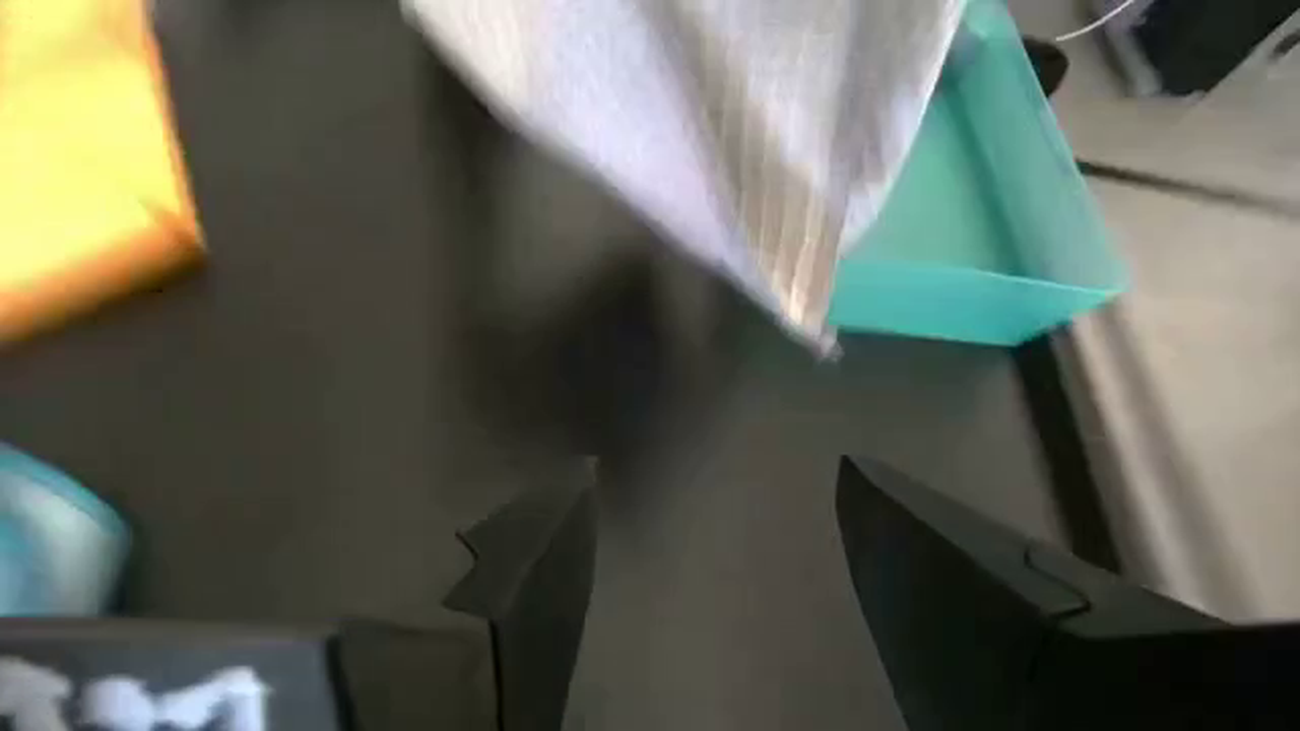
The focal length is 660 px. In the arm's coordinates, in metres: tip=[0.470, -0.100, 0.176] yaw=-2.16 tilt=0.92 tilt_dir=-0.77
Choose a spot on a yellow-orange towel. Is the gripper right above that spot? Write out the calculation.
Yellow-orange towel: at (96, 206)
Going straight down, the gripper lands at: (571, 644)
Gap right in the picture ≈ -0.219 m
Gap up in the picture ≈ 0.164 m
Picture right, in the arm's axes = (cos(yaw), sin(yaw)) = (cos(-2.16), sin(-2.16)) = (-0.556, -0.831)
Picture up, in the arm's axes = (-sin(yaw), cos(yaw)) = (0.831, -0.556)
Move = gap right * picture right + gap up * picture up = -0.219 * (-0.556, -0.831) + 0.164 * (0.831, -0.556) = (0.258, 0.091) m
New position = tip + move = (0.470, -0.100) + (0.258, 0.091) = (0.728, -0.009) m
Distance to move = sqrt(0.258^2 + 0.091^2) = 0.274 m
Lined up (within 0.02 m)? 0.274 >= 0.02, so no
